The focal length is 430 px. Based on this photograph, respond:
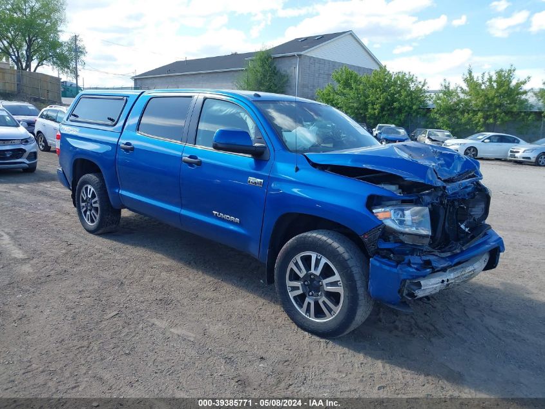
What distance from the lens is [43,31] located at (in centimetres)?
4948

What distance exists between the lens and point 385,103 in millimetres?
32068

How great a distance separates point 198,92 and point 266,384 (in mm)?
3145

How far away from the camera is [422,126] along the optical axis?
32695 mm

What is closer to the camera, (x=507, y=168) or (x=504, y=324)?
(x=504, y=324)

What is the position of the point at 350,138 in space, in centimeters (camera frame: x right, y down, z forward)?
(82, -69, 456)

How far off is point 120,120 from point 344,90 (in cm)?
2969

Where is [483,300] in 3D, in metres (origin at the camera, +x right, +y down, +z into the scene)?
(2.15, 0.97, 4.40)

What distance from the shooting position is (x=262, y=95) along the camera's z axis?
4.58 metres

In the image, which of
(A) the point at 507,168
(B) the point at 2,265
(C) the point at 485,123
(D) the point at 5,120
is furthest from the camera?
(C) the point at 485,123

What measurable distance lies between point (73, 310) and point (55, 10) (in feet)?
187

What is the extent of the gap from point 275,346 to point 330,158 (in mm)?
1582

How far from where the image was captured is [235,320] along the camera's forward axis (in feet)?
12.6

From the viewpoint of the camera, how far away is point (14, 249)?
537 cm

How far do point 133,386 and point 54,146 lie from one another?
15007 mm

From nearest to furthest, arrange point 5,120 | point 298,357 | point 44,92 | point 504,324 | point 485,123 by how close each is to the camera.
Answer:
point 298,357 < point 504,324 < point 5,120 < point 485,123 < point 44,92

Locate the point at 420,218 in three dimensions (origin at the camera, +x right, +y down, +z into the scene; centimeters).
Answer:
(111, 11, 326)

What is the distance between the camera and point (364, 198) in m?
3.24

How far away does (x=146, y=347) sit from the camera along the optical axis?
3.35m

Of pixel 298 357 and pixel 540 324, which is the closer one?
pixel 298 357

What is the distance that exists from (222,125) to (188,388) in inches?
101

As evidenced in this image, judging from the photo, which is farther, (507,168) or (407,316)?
(507,168)

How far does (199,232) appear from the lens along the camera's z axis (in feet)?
15.1
